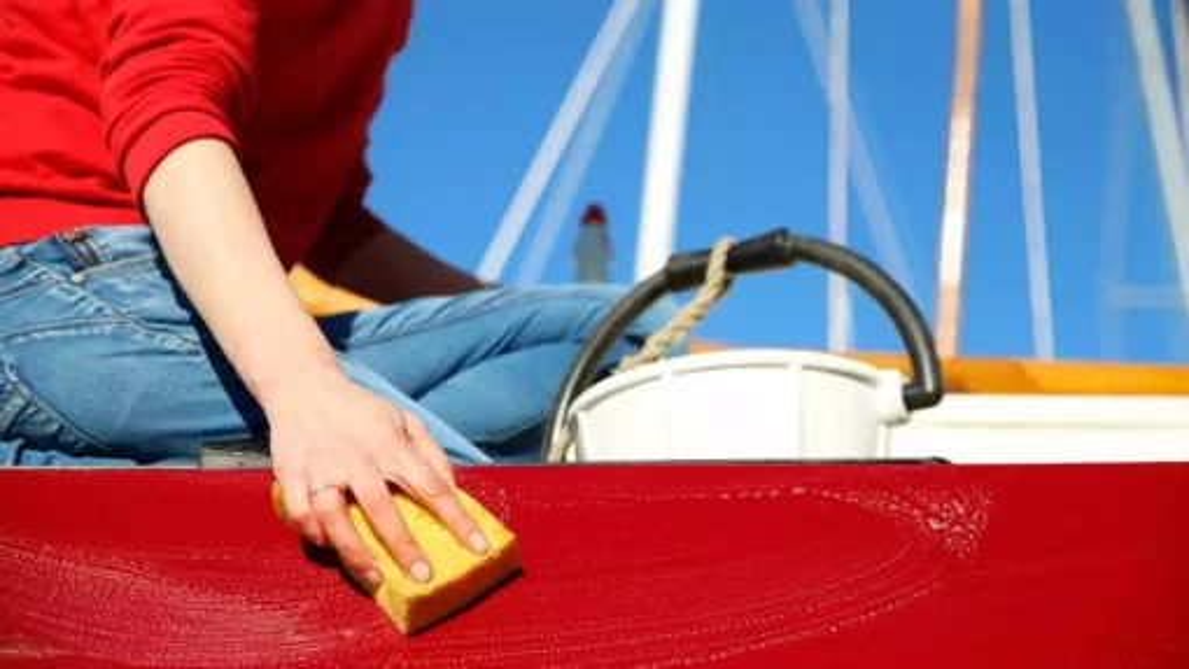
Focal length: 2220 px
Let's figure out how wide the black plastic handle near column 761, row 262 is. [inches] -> Roughly 10.4 in.
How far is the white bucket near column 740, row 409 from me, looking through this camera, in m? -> The camera is 1.791 m from the white bucket near column 740, row 409.
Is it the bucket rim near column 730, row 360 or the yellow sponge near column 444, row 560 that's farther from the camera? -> The bucket rim is more distant.
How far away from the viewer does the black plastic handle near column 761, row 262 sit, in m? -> Depth: 1.882 m.
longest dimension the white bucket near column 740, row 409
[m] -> Looks like 0.273 m.
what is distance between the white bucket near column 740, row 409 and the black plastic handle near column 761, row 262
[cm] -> Around 15.3 cm, point to point.
